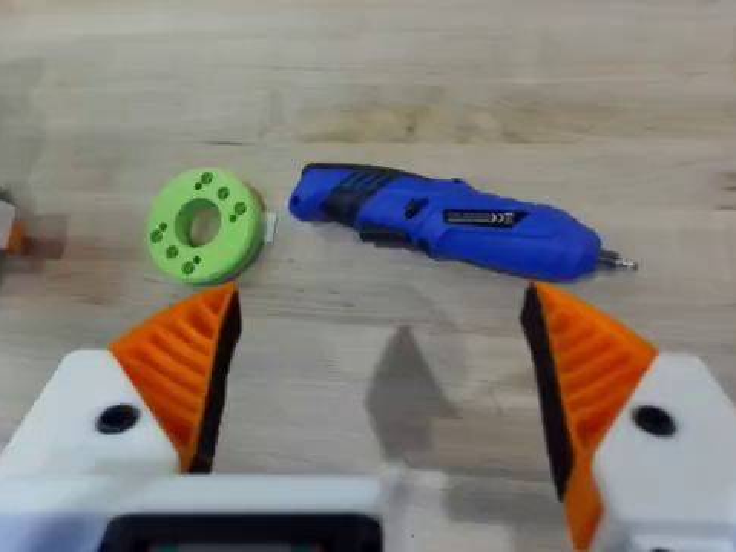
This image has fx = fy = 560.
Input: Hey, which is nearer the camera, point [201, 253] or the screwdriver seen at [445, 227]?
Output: The screwdriver seen at [445, 227].
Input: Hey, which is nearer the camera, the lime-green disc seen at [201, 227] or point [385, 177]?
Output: Point [385, 177].
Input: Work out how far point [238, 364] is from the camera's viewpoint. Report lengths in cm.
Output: 40.8 cm.
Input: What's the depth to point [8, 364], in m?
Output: 0.450 m.
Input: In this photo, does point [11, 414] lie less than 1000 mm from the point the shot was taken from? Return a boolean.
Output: True
